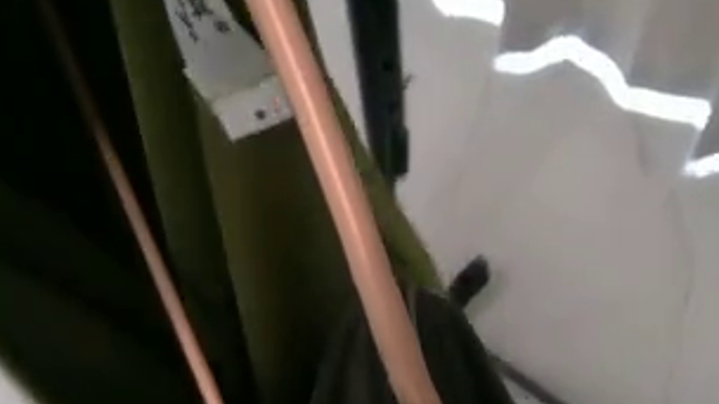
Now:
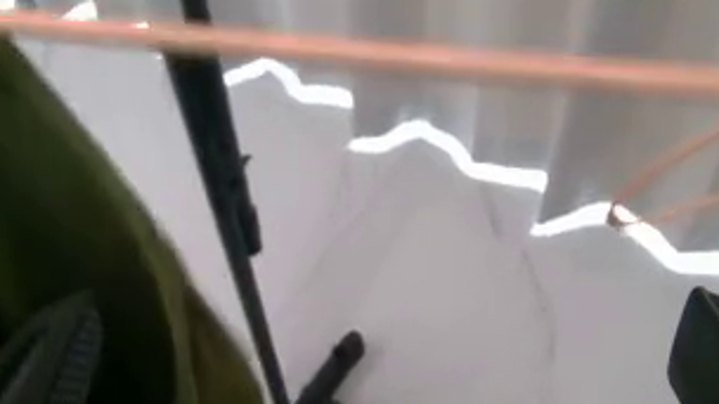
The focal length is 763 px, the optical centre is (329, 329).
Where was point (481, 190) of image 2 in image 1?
[632, 120]
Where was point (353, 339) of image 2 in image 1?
[479, 265]
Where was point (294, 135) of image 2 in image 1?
[437, 46]
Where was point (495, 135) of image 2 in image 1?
[656, 62]
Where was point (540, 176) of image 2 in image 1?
[702, 108]
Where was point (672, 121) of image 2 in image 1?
out of view
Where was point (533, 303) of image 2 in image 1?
[674, 247]
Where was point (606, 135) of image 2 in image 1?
out of view
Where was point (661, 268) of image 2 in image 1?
out of view
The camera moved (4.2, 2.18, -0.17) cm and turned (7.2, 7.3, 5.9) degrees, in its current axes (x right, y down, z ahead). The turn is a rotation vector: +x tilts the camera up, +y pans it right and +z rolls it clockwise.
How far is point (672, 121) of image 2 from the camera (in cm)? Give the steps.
Same point in image 1: out of view, so can't triangulate
Depth: about 115.2 cm
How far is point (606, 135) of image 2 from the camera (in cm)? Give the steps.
Same point in image 1: out of view, so can't triangulate
Depth: about 123.5 cm
